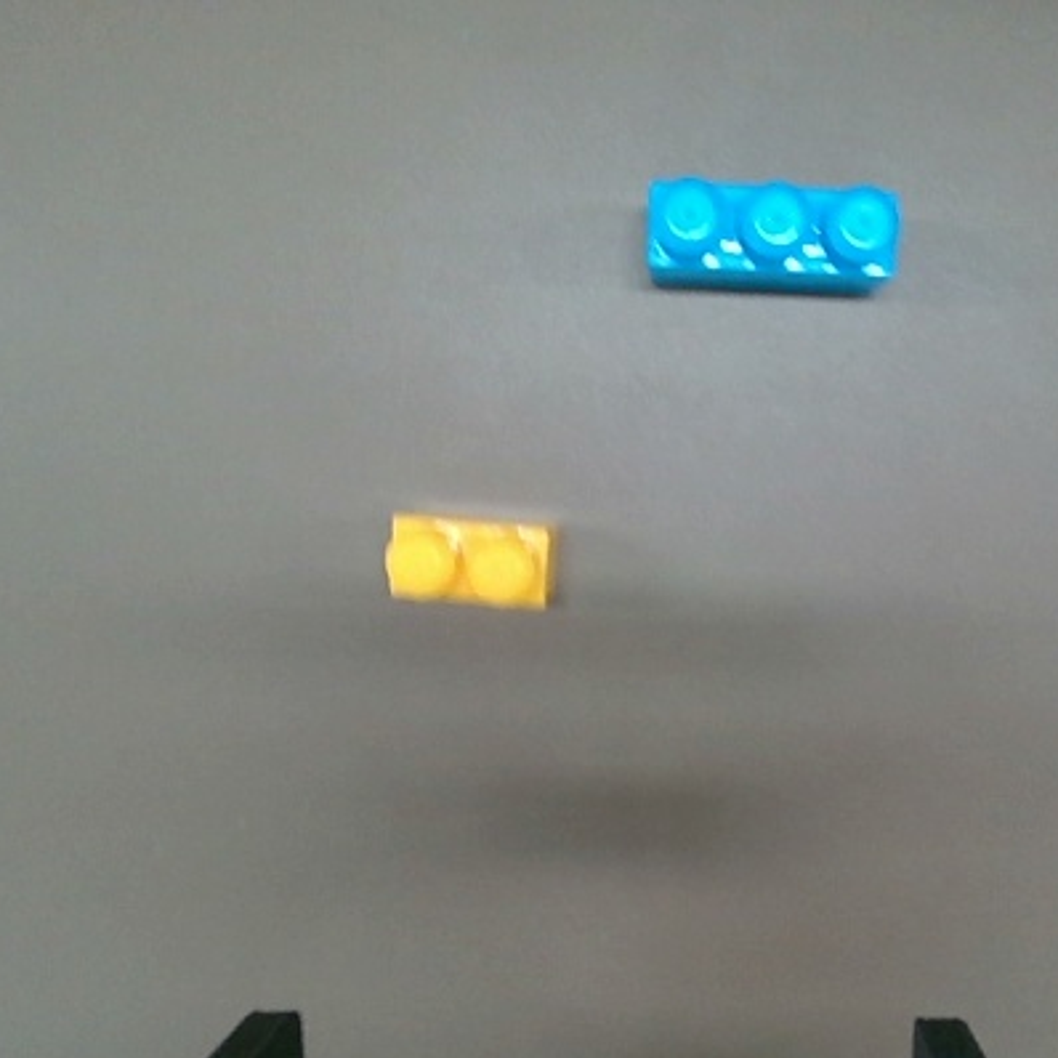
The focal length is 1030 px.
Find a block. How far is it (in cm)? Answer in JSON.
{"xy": [772, 237], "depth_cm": 37.3}
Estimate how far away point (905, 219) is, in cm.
42.4
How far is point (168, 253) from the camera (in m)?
0.421
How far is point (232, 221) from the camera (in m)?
0.419
